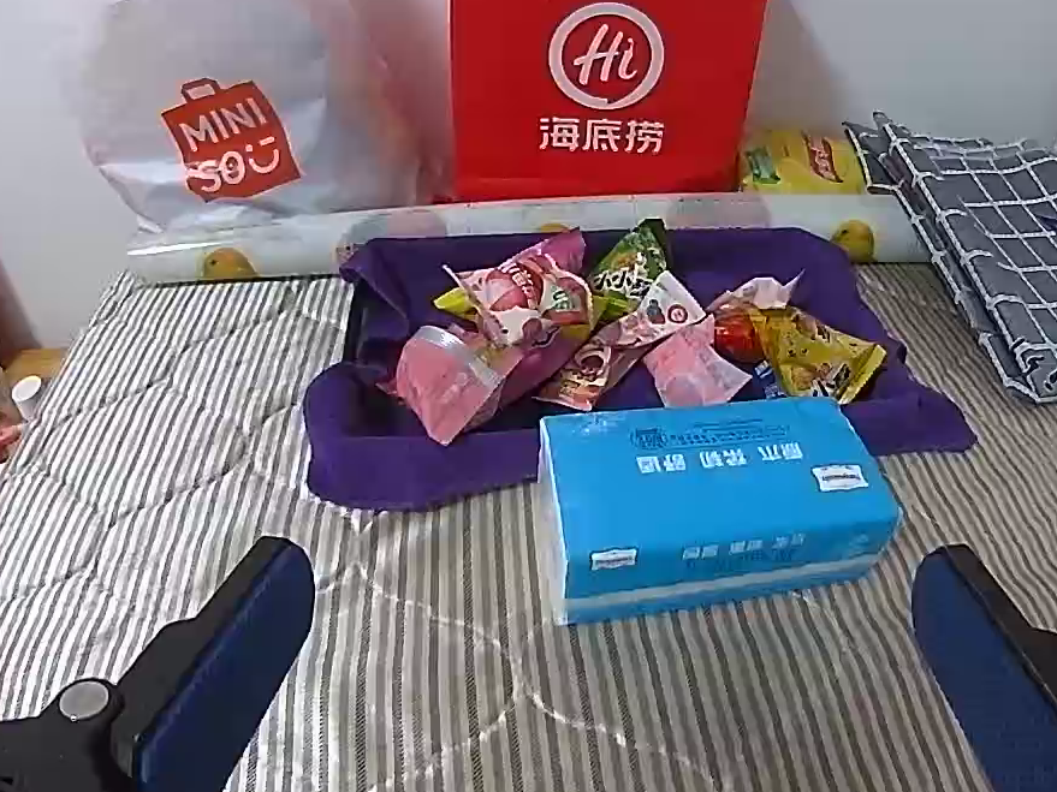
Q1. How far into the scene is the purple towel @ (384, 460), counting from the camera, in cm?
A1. 34.9 centimeters

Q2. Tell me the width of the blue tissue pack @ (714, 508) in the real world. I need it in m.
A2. 0.094 meters

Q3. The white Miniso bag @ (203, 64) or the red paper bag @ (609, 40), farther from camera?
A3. The red paper bag

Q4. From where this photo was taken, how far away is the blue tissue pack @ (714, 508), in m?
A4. 0.306 meters

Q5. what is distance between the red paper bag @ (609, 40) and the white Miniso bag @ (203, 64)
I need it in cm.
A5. 28.9 centimeters

